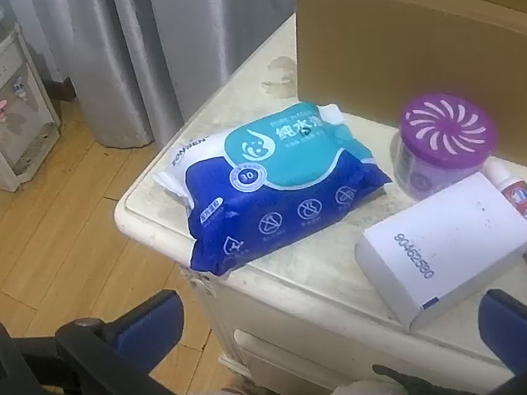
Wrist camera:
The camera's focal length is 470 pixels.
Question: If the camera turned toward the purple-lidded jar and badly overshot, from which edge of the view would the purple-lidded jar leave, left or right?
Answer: left

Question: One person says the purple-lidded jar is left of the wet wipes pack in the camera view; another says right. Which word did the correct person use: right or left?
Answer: right

